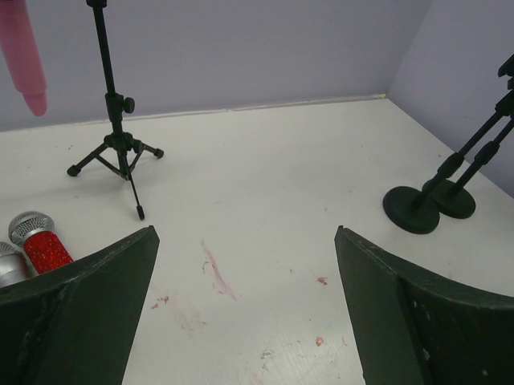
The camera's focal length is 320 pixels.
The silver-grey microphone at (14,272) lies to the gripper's left.
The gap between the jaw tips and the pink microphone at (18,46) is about 34.6 centimetres.
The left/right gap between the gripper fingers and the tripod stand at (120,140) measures 20.2 centimetres to the left.
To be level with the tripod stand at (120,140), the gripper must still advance 28.7 centimetres.
